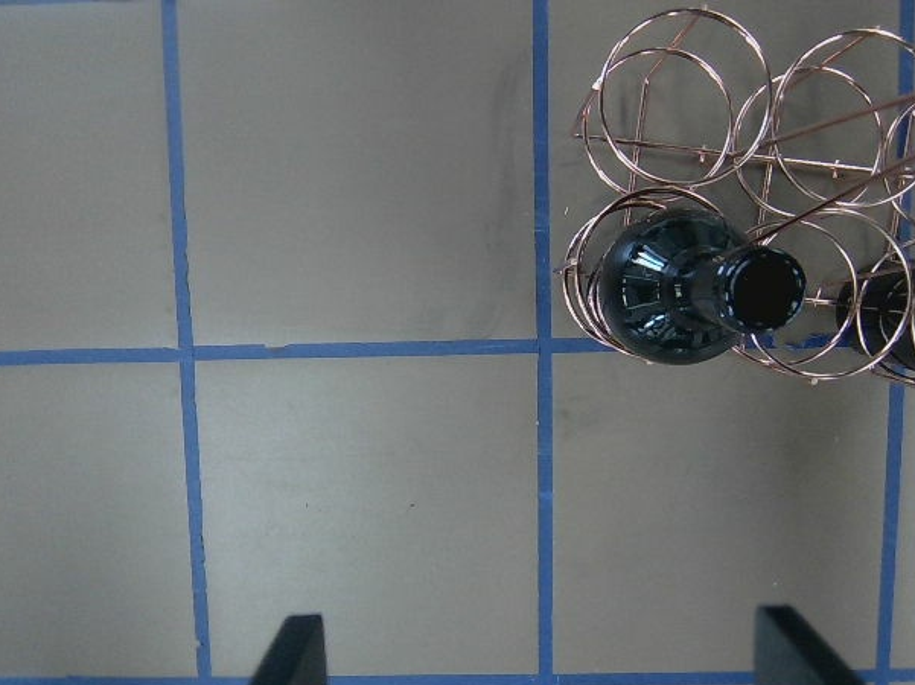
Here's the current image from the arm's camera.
[INFO] finger-to-bottle at 684,285 gap: 15.8 cm
